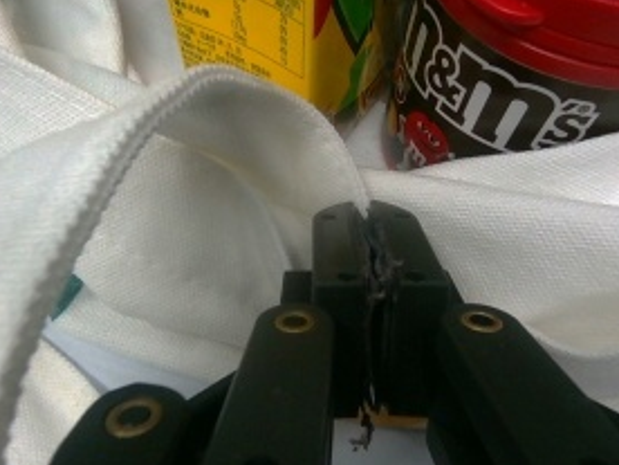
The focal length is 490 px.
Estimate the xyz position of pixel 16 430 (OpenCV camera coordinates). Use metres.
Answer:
(-0.063, 0.043, 0.105)

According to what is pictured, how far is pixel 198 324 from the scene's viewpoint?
11.2 centimetres

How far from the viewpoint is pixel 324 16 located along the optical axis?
0.102 meters

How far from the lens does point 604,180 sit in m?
0.104

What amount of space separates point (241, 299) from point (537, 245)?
65 mm

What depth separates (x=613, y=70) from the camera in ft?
0.267

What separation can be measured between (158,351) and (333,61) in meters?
0.081

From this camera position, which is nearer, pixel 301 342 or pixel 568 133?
pixel 301 342

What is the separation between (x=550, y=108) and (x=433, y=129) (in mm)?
28

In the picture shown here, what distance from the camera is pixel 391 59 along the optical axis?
0.465 ft

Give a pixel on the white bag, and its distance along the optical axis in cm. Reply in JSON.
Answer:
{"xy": [555, 248], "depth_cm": 10.3}

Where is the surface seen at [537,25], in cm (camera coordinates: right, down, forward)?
(3.8, -3.4, 8.0)

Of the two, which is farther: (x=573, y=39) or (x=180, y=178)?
(x=180, y=178)

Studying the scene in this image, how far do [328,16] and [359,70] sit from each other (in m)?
0.027

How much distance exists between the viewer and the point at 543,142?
0.099 meters

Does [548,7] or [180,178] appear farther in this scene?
[180,178]

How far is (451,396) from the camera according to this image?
6.7cm

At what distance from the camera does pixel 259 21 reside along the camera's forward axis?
10.9 centimetres
